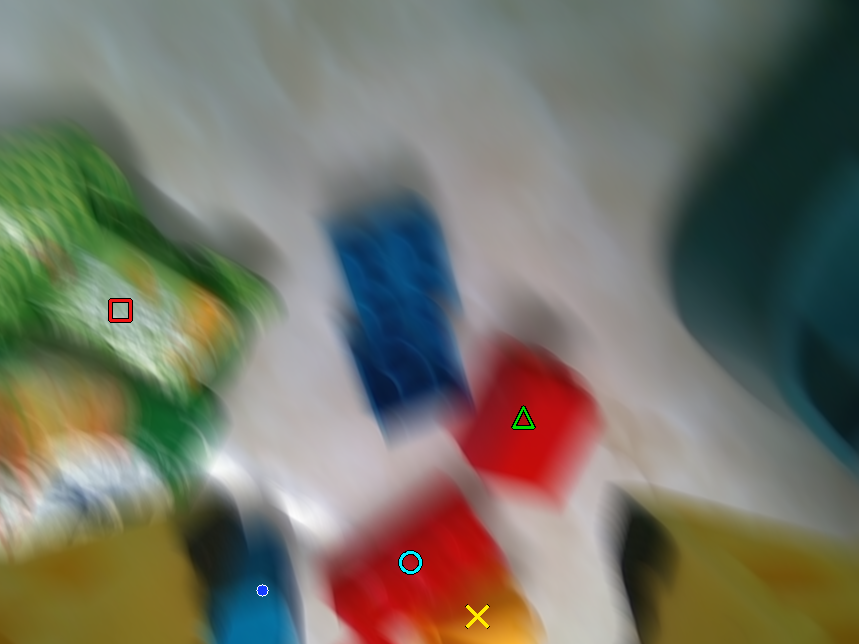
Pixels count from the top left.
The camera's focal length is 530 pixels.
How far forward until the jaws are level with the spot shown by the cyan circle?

2.7 inches

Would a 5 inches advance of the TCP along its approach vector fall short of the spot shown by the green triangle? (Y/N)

N

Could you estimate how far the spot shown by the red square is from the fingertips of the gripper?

4.0 inches

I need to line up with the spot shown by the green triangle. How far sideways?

right by 1.3 inches

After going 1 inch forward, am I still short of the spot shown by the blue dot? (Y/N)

Y

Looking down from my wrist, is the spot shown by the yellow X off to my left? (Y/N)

N

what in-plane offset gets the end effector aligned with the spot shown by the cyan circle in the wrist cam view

left by 0.2 inches / down by 3.6 inches

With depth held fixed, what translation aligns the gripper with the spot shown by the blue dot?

left by 2.0 inches / down by 3.1 inches

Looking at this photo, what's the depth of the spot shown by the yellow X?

8.1 inches

